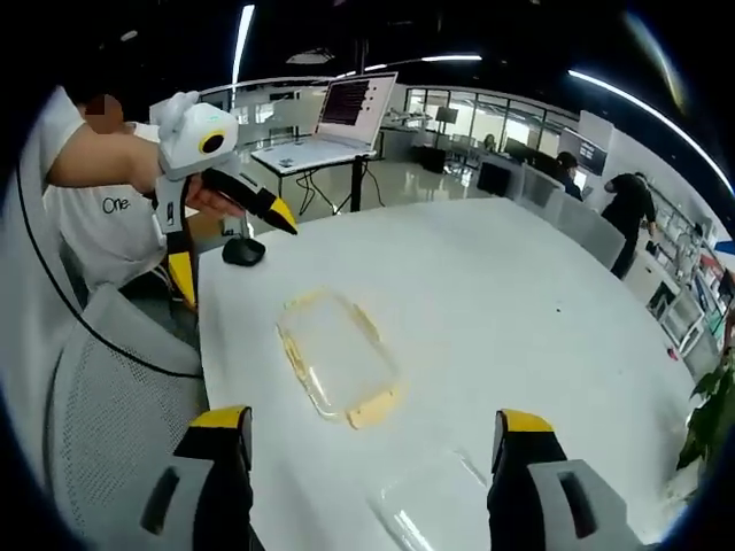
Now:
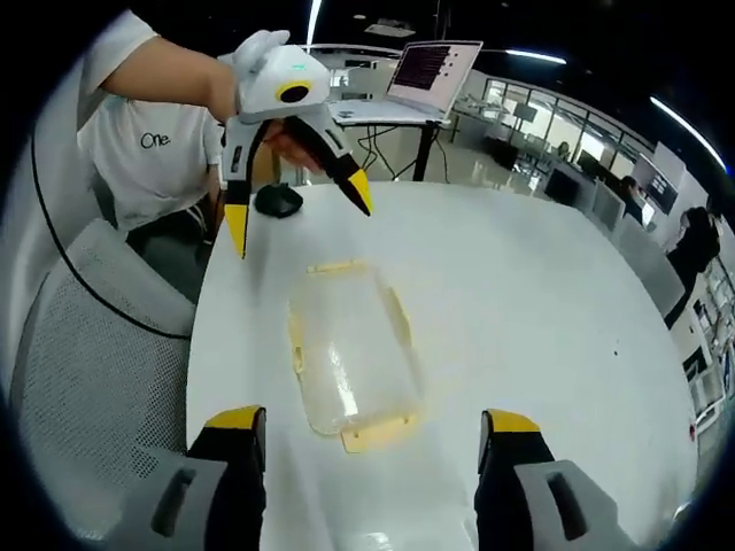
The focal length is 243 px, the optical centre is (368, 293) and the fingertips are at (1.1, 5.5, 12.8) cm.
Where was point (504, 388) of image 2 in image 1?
[471, 359]
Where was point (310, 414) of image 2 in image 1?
[318, 407]
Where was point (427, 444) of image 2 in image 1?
[416, 409]
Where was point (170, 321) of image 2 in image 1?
[183, 365]
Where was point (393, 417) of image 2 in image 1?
[380, 392]
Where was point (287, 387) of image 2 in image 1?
[295, 392]
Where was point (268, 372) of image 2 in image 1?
[276, 384]
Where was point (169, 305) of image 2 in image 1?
[178, 352]
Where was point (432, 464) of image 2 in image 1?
[422, 421]
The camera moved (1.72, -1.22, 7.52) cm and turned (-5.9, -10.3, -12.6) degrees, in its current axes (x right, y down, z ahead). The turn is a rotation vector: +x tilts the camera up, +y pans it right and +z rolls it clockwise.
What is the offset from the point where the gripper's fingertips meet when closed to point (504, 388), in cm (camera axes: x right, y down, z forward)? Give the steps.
Match in image 1: (471, 359)
Lens distortion: too large to triangulate
Estimated depth ≈ 20.7 cm
Right of the camera ≈ 14.0 cm
Down from the camera ≈ 9.7 cm
From the fingertips = (right, down, depth) - fingertips = (14.0, 9.7, 20.7) - (1.1, 5.5, 12.8) = (12.9, 4.2, 7.9) cm
Between the fingers? no
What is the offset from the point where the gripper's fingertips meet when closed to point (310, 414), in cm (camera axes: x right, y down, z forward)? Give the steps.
Match in image 1: (318, 407)
Lens distortion: too large to triangulate
Estimated depth ≈ 17.9 cm
Right of the camera ≈ -4.8 cm
Down from the camera ≈ 10.0 cm
From the fingertips = (right, down, depth) - fingertips = (-4.8, 10.0, 17.9) - (1.1, 5.5, 12.8) = (-5.9, 4.5, 5.1) cm
Between the fingers? no
